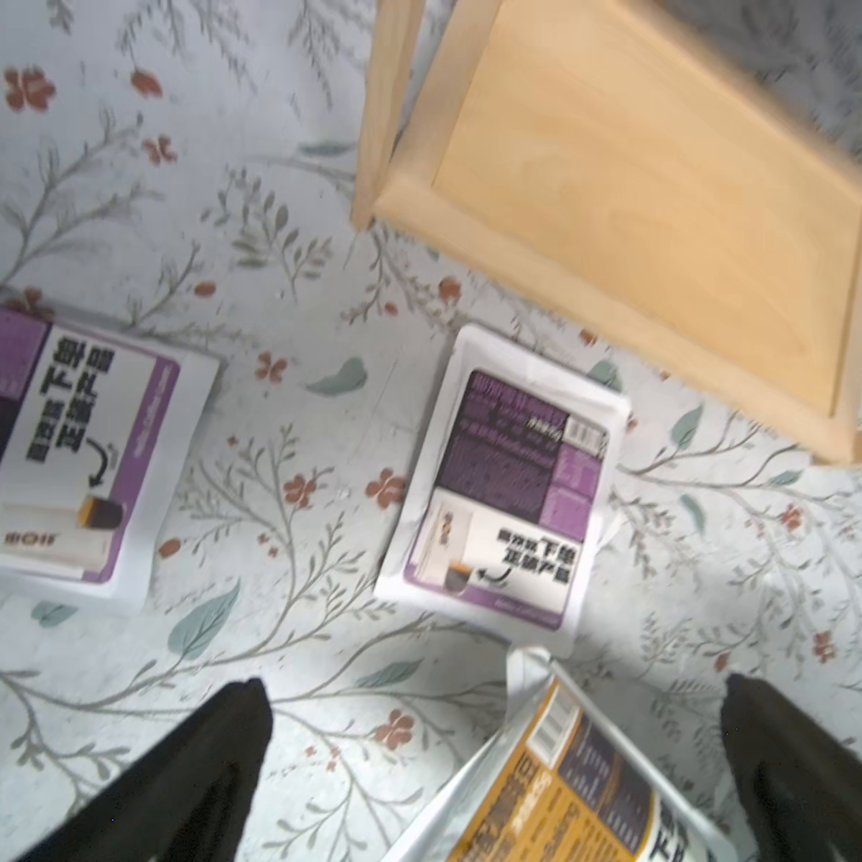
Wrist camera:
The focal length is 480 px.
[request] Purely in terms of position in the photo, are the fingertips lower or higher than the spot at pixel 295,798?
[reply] higher
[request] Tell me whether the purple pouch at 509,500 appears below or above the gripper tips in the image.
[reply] above
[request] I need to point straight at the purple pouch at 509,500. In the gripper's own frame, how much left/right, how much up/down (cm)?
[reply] right 1.0 centimeters, then down 3.7 centimeters
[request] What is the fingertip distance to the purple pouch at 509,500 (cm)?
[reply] about 12.6 centimeters
